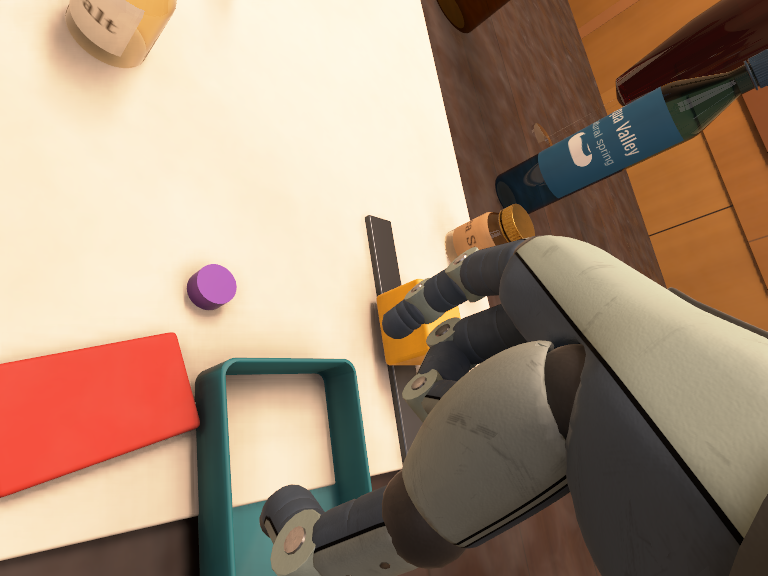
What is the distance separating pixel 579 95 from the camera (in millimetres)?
1224

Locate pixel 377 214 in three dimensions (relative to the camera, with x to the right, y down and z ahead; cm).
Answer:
(-0.6, -7.0, 45.8)

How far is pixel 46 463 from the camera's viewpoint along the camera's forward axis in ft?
0.702

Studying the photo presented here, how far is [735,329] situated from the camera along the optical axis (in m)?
0.069

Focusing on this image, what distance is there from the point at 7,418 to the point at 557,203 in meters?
0.820

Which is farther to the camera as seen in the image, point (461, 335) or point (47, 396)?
point (47, 396)

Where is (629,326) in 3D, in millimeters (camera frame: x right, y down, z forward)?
(37, 6, 73)

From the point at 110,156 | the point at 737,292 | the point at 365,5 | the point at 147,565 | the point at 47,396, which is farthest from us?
the point at 737,292

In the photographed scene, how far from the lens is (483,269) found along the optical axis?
0.451 feet

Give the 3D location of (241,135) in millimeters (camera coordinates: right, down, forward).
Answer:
(-109, -116, 369)

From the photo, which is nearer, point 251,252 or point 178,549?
point 178,549

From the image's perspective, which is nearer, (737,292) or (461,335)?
(461,335)

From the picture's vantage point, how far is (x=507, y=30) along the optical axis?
38.00 inches

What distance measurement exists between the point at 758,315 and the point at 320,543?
2.084m

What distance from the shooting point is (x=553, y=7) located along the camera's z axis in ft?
4.382

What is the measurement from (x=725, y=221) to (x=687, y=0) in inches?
37.24

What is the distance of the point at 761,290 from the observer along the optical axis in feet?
5.588

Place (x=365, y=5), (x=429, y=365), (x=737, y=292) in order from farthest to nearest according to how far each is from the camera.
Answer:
(x=737, y=292) > (x=365, y=5) > (x=429, y=365)

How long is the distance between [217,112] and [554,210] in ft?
2.057

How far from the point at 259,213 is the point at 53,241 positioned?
0.135 m

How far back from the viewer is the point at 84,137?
11.12 inches

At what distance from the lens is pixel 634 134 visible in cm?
55.9

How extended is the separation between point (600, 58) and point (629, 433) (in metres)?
2.580
